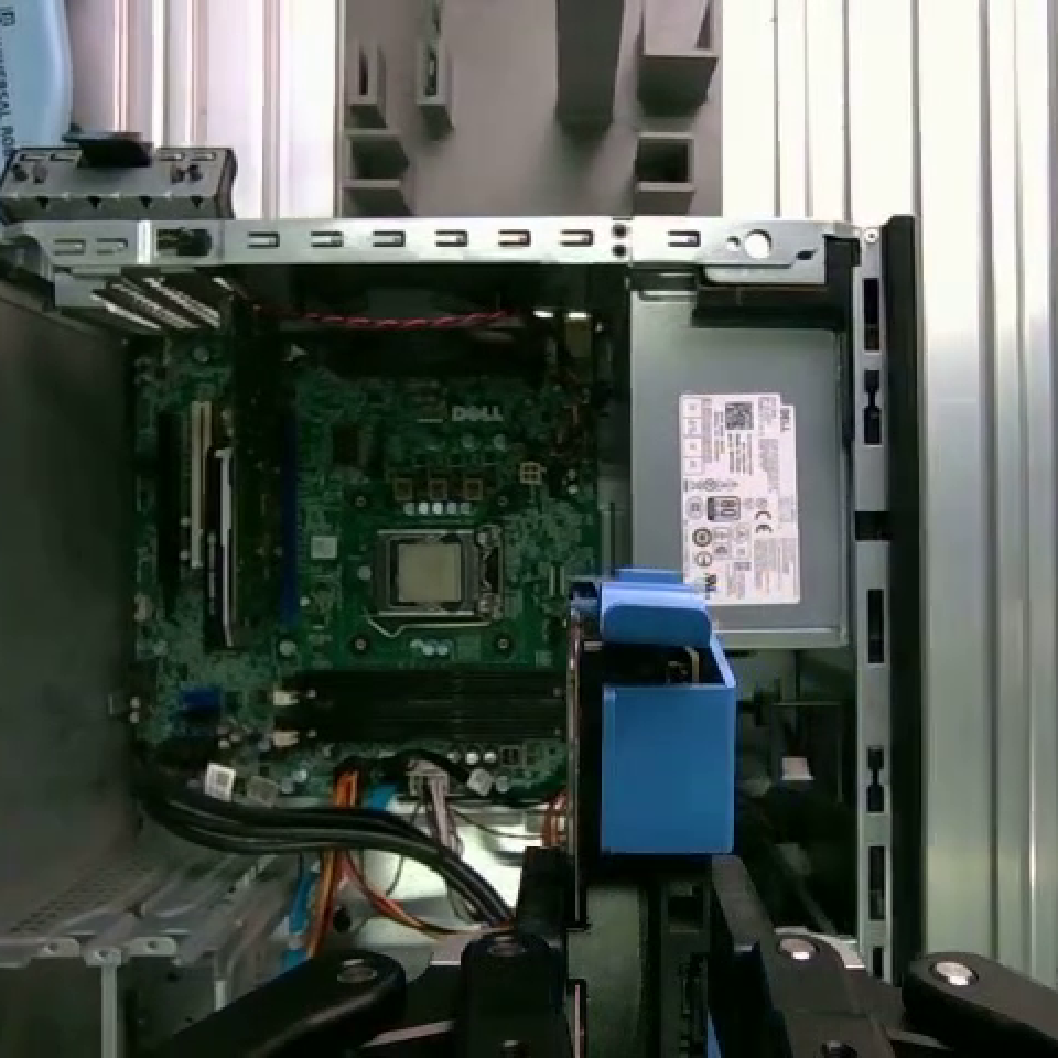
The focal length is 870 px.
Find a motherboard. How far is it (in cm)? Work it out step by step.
Pixel: (371, 519)
Edge pixels: (136, 563), (597, 567)
Apparent size = √((597 - 136)² + (567 - 563)²) = 461 px
Real size ≈ 24.2 cm
Distance from the camera = focal length × real size / apparent size = 870 × 24.2 / 461 = 45.7 cm
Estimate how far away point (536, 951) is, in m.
0.11
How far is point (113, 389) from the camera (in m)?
0.44
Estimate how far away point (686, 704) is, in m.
0.13
